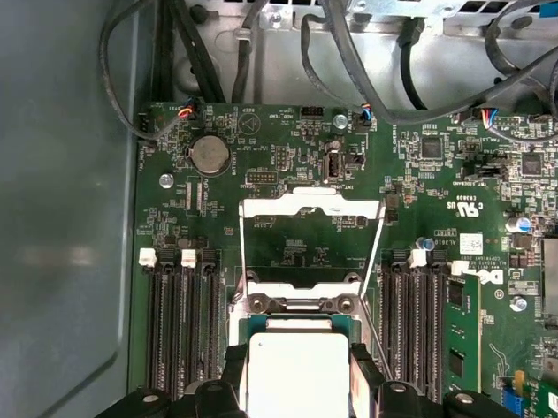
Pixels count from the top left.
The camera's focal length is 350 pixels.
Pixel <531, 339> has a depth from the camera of 7.5 in.
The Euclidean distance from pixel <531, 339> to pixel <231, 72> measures 9.1 in.
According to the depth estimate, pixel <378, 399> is 4.0 in from the camera.
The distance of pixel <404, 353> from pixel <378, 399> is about 3.7 in.
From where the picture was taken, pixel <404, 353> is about 7.3 in away.
